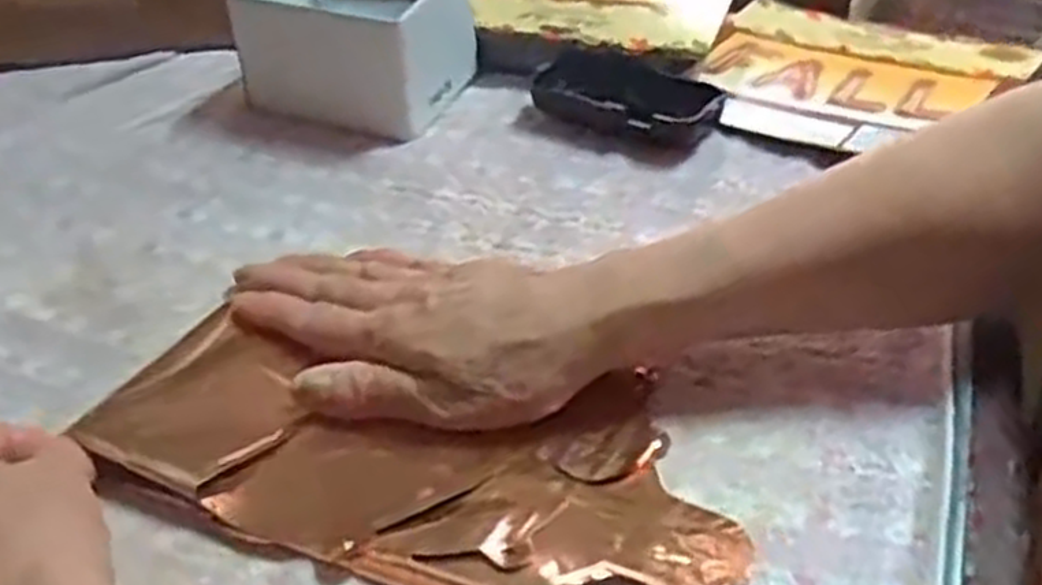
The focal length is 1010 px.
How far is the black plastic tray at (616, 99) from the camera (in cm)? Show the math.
Edges: (536, 70), (716, 124)
True size: about 11.0 cm
Size in the image = sqrt((716 - 536)^2 + (124 - 70)^2) = 188 px
Depth = focal length * true size / size in the image = 1010 * 11.0 / 188 = 59.1 cm
